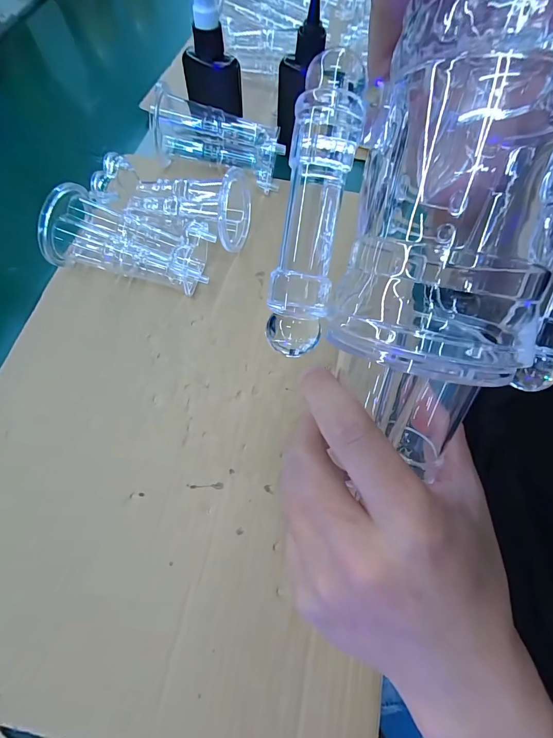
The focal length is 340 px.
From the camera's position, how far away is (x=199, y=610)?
0.734 feet

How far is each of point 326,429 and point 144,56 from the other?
1142 millimetres

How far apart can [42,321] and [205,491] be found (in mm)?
205

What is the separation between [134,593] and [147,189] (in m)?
0.34

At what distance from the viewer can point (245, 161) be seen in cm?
37.0

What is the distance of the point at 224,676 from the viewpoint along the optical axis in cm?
21.3

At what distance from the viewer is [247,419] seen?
0.904ft

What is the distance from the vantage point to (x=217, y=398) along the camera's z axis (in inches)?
11.08

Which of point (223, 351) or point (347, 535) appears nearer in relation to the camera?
point (347, 535)

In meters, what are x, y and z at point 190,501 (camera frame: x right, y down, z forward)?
(-0.063, 0.096, 0.249)

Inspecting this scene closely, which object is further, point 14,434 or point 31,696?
point 14,434

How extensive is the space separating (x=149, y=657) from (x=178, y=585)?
0.04m

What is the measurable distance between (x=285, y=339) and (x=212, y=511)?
0.564ft

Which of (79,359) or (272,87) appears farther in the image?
(272,87)

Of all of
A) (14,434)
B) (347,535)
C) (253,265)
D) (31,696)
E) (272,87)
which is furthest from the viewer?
(272,87)

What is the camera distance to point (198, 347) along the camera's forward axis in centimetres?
29.9

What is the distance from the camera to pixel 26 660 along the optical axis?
0.21 metres

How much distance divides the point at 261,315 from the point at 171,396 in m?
0.11

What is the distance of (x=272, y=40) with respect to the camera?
402 millimetres

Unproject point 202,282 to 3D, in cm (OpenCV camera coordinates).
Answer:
(-7.0, -8.1, 32.2)

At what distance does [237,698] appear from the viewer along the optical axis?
20.9cm

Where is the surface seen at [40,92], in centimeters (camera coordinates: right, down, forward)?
(-42.6, -49.8, 62.0)

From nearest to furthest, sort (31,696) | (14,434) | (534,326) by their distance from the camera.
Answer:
(534,326) < (31,696) < (14,434)
